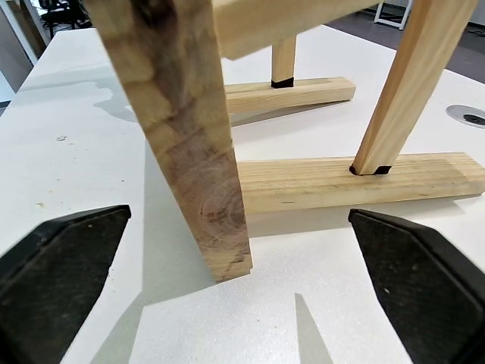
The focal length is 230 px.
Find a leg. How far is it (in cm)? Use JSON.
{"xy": [436, 24], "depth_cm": 10.0}
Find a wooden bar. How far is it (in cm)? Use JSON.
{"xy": [319, 182], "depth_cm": 16.0}
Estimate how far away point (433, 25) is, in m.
0.100
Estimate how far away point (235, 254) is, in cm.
12.0
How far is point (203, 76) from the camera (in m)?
0.060
